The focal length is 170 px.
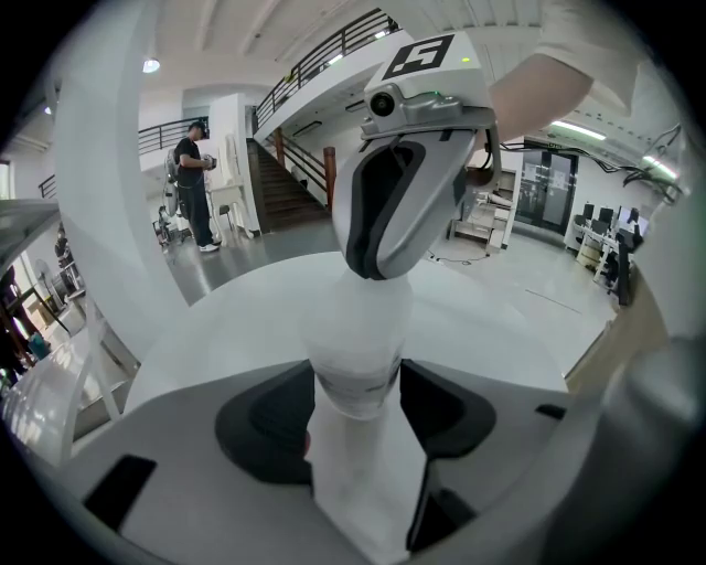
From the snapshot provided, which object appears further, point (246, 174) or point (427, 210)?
point (246, 174)

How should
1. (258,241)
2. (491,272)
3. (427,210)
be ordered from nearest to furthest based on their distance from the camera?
(427,210)
(491,272)
(258,241)

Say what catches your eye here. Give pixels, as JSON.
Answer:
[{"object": "person", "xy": [200, 182]}, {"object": "translucent white cotton swab container", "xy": [355, 354]}]

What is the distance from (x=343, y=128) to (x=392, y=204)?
4.47 metres

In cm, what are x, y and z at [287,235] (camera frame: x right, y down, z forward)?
(-91.0, -62.3, 211.1)

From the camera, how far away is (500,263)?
1773 millimetres

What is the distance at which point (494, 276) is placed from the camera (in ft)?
4.95

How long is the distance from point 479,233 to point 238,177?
363.1 centimetres

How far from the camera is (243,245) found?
1.87 m

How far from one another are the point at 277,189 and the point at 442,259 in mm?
3138

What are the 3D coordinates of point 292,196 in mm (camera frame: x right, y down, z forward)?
(-1191, -1635, 2892)

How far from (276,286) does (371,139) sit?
0.26 metres

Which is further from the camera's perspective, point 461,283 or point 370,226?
point 461,283

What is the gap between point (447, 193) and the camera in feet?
0.23

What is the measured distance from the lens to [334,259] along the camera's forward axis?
1.092ft

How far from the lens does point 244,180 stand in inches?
68.58

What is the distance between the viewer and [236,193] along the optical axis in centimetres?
174.0

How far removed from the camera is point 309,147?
3664 mm
